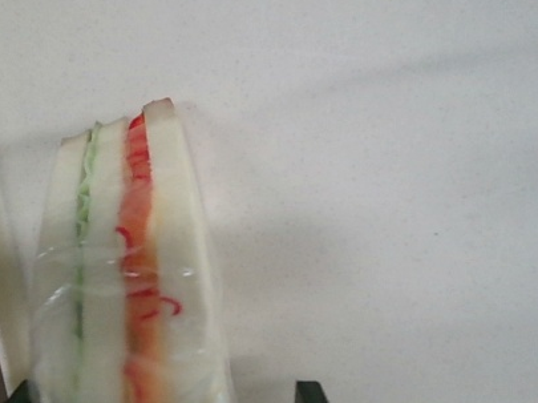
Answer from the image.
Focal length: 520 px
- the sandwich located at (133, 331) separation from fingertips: 0.04 meters
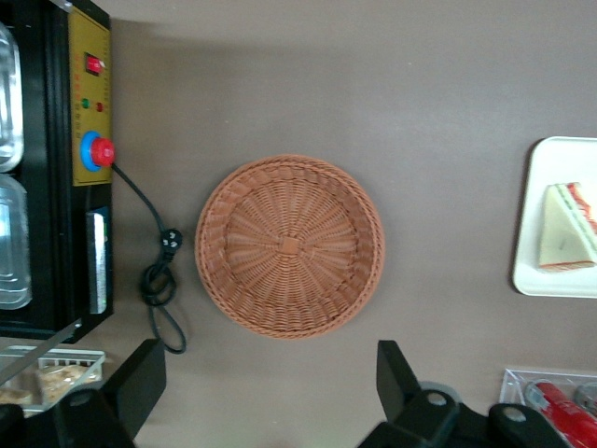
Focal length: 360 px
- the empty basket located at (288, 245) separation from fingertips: 0.44 meters
